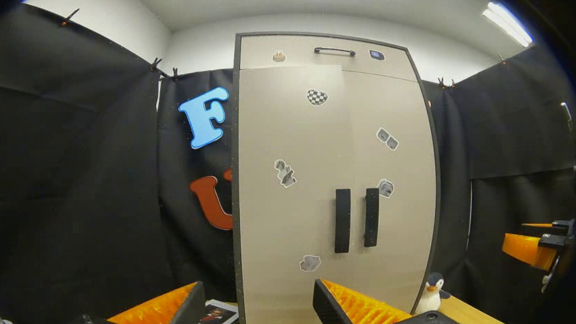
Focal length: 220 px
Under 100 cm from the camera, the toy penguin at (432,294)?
yes
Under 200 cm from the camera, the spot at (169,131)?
yes
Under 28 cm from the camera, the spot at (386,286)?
no
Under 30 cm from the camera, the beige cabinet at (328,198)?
no
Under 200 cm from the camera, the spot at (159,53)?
yes
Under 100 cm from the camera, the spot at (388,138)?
yes
